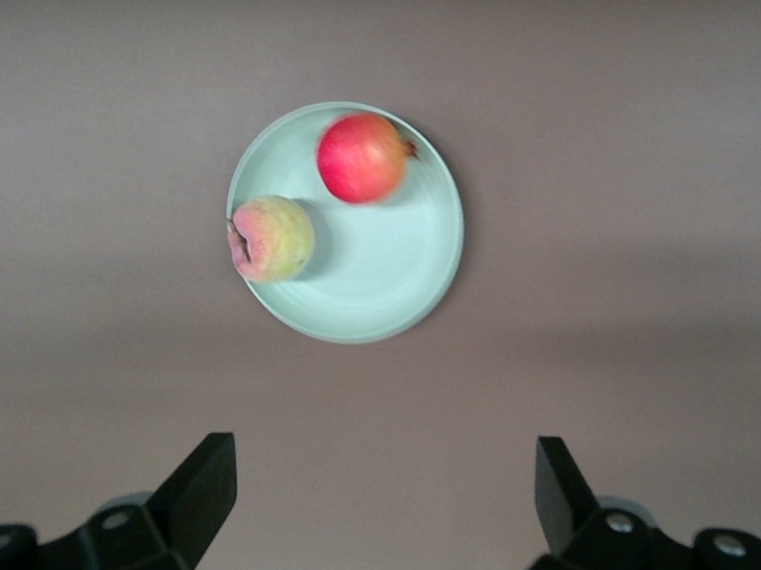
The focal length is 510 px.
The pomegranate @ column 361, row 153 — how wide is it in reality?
About 0.075 m
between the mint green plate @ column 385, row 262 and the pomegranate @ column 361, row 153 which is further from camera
The mint green plate
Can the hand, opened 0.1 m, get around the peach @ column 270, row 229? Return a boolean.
True
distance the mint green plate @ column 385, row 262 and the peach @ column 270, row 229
About 0.118 m
